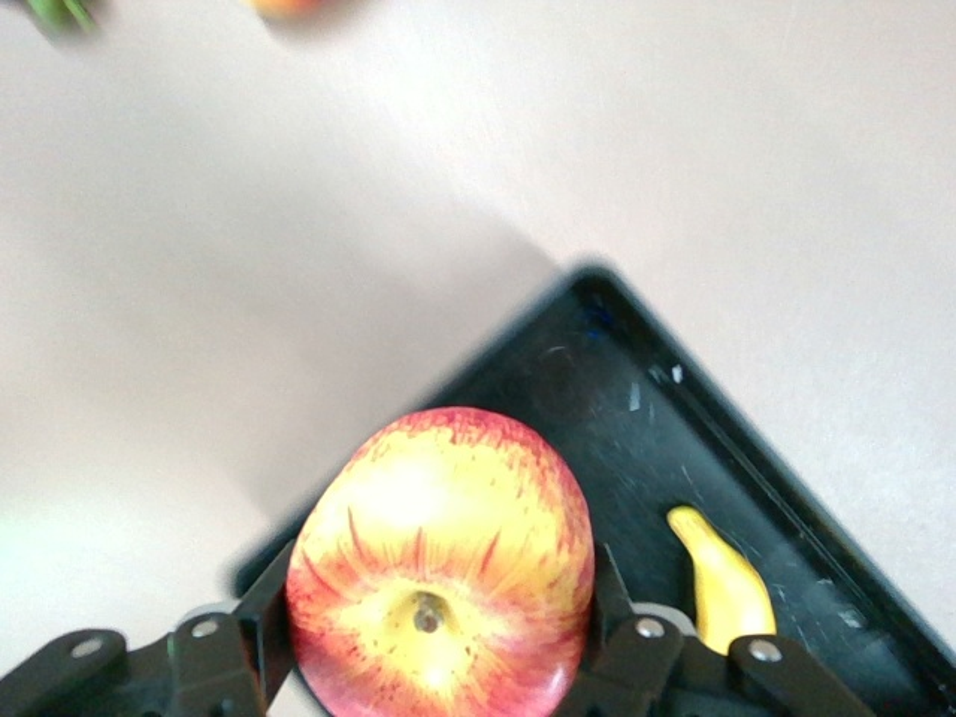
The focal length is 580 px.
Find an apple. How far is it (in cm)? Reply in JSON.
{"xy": [442, 560], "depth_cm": 11.0}
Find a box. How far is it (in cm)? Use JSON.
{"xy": [626, 387], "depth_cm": 33.0}
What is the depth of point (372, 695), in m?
0.12
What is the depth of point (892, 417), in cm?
30.4
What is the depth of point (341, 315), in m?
0.36
